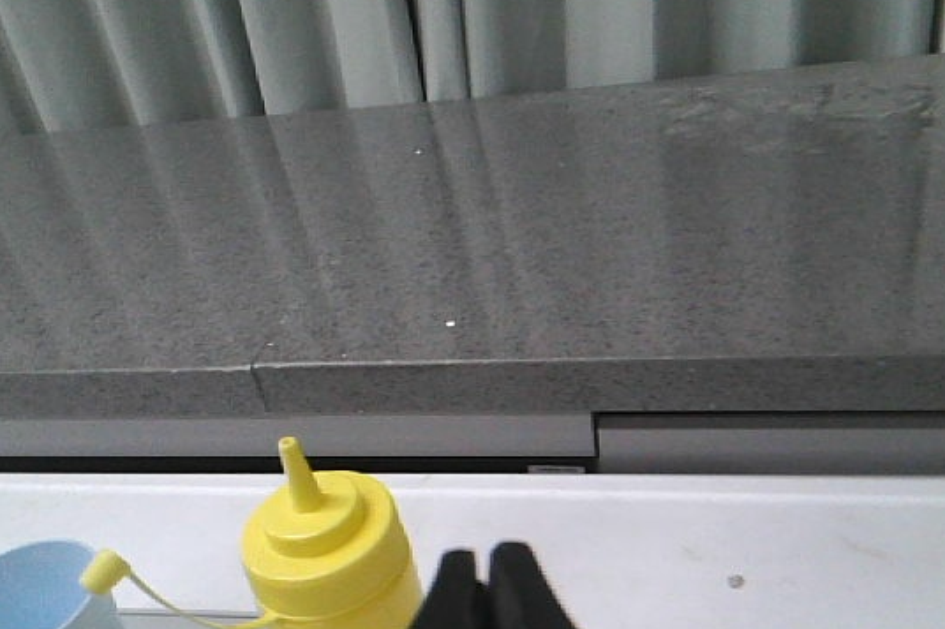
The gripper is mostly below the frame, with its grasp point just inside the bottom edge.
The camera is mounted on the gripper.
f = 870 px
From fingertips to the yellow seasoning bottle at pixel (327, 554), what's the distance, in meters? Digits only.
0.209
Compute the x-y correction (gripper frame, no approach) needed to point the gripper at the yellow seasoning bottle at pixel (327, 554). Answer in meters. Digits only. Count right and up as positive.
(-0.061, -0.100)
